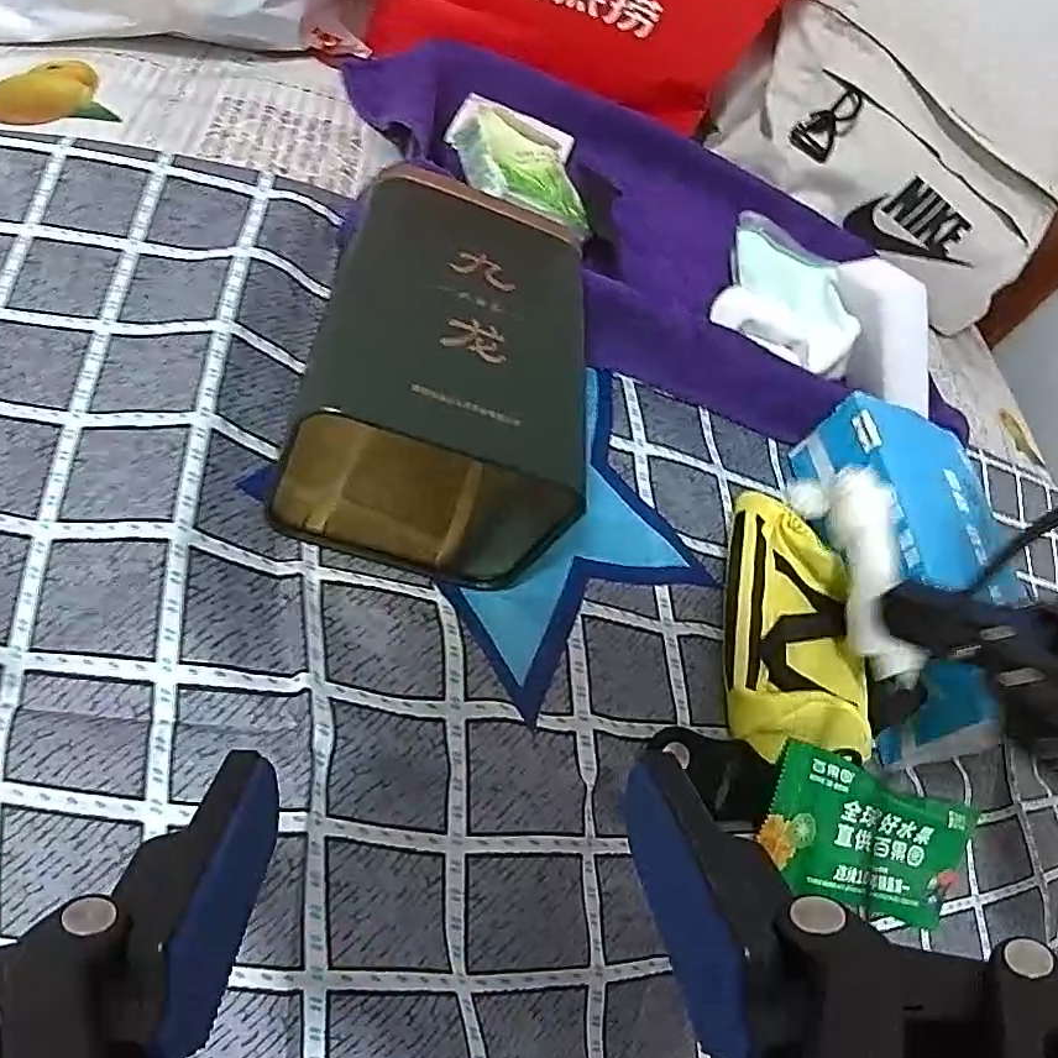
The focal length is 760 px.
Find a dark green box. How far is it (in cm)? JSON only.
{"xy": [434, 444], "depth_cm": 18.3}
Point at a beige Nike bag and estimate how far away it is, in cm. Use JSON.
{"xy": [832, 114], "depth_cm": 39.6}
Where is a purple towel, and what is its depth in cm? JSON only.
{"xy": [681, 198], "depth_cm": 41.9}
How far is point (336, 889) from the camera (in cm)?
17.6
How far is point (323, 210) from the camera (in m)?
0.28
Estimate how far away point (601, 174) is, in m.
0.40
